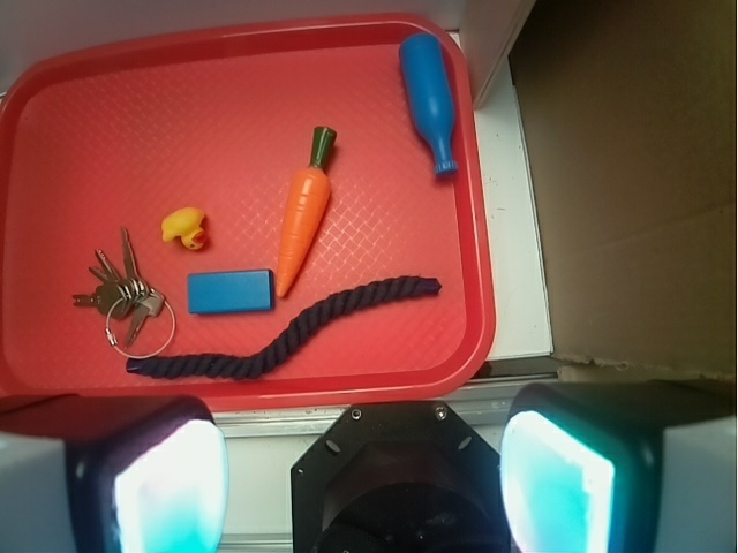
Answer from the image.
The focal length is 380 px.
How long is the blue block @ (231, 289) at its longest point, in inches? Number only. 2.5
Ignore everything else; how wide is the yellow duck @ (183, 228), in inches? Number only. 1.2
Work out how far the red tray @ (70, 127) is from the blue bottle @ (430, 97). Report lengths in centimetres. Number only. 29.7
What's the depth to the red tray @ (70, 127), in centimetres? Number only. 30.3
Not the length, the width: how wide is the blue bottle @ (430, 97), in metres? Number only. 0.032
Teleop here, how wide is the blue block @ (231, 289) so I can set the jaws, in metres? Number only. 0.029
